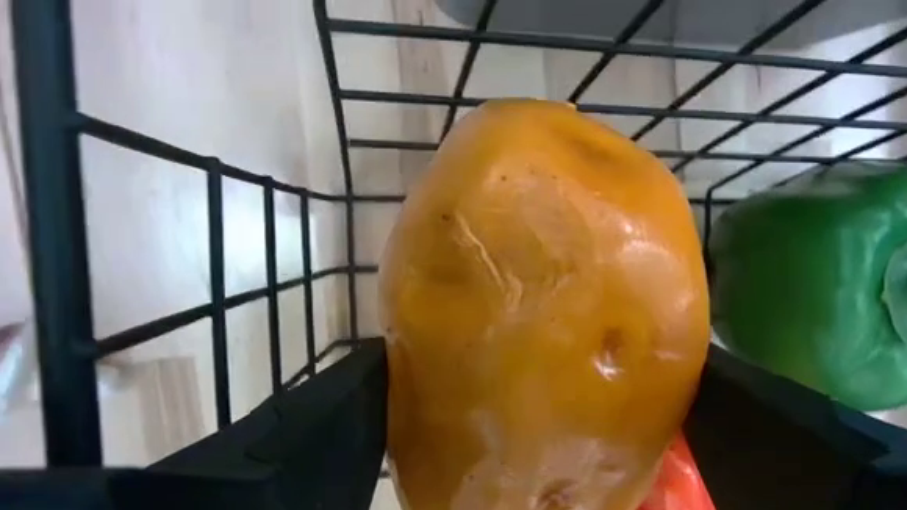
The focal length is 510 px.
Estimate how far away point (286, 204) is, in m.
0.172
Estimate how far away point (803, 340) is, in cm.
14.0
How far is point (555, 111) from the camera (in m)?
0.086
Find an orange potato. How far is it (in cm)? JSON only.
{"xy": [544, 329], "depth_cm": 7.9}
